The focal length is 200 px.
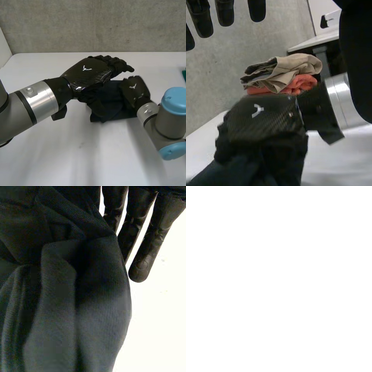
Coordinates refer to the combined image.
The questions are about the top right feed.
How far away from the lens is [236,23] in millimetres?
1180

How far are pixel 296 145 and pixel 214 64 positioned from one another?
0.838 meters

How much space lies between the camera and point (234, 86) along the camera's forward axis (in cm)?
108.2

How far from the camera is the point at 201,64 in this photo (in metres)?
0.891

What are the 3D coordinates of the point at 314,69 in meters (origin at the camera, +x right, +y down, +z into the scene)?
(0.124, -0.085, 0.706)

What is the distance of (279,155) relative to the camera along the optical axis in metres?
0.226

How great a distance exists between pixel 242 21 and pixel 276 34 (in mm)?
467

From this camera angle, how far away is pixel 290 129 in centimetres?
22.9

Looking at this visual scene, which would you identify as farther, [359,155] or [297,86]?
[297,86]

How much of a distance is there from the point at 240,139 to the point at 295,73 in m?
0.430

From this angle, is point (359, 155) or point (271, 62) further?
point (271, 62)

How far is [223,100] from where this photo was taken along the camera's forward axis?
0.991 meters

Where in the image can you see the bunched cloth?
(238, 185)

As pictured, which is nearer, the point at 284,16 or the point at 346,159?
the point at 346,159

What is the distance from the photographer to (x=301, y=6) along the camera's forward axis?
2.362 metres

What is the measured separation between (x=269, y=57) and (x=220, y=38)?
0.534 meters

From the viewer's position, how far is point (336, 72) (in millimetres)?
1942

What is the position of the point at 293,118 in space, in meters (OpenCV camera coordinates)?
(0.017, 0.031, 0.241)
